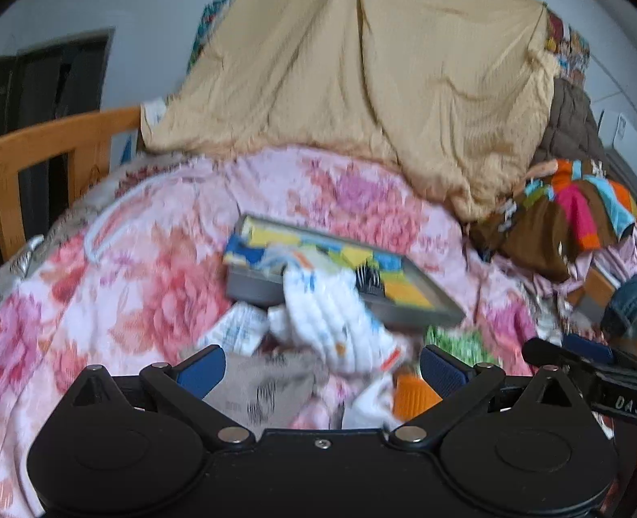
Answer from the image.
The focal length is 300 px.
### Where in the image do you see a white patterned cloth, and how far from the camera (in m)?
x=331, y=315, 0.294 metres

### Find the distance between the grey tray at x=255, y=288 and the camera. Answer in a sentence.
It's 0.343 metres away.

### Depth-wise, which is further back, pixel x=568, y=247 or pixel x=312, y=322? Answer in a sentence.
That's pixel x=568, y=247.

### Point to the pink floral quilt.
x=149, y=287

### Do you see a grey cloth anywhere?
Yes

